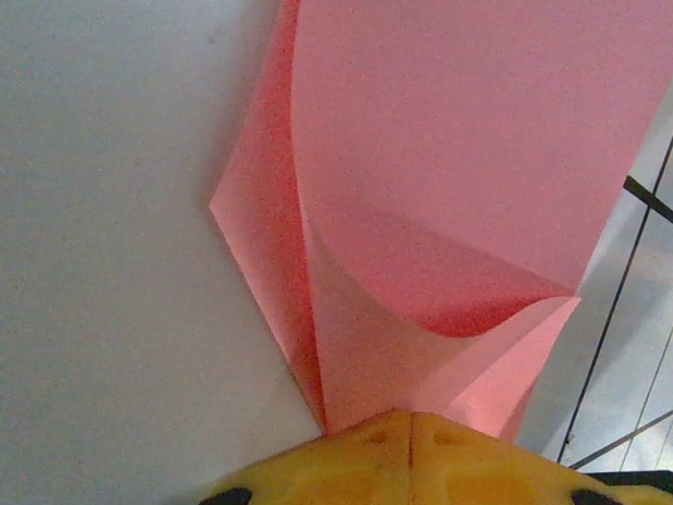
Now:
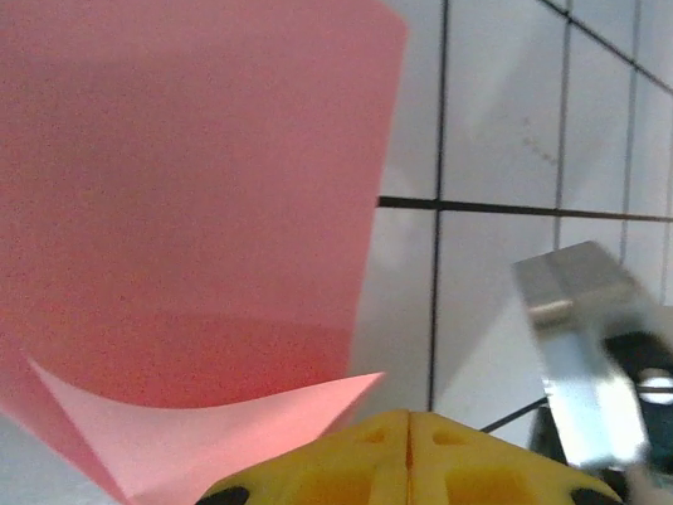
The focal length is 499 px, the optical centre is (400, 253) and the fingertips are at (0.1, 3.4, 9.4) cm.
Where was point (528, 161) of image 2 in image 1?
out of view
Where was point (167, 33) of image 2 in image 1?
out of view
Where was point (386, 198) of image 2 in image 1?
[629, 176]
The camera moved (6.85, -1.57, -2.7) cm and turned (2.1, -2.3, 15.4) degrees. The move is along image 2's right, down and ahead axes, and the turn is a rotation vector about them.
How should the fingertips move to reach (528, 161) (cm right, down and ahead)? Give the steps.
In image 1: out of view, so can't triangulate
Depth ≈ 23.6 cm
Right of the camera = (x − centre x) × depth / focal length = (528 − 400) × 23.6 / 499 = 6.1 cm
Down from the camera = (y − centre y) × depth / focal length = (161 − 253) × 23.6 / 499 = -4.4 cm
From the fingertips = (right, down, depth) − fingertips = (6.1, -4.4, 23.6) − (0.1, 3.4, 9.4) = (6.0, -7.8, 14.2) cm
Is that point where the fingertips would close? no
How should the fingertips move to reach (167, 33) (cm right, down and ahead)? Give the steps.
In image 1: out of view, so can't triangulate
Depth ≈ 11.3 cm
Right of the camera = (x − centre x) × depth / focal length = (167 − 400) × 11.3 / 499 = -5.3 cm
Down from the camera = (y − centre y) × depth / focal length = (33 − 253) × 11.3 / 499 = -5.0 cm
From the fingertips = (right, down, depth) − fingertips = (-5.3, -5.0, 11.3) − (0.1, 3.4, 9.4) = (-5.4, -8.4, 1.9) cm
Is that point where the fingertips would close? no
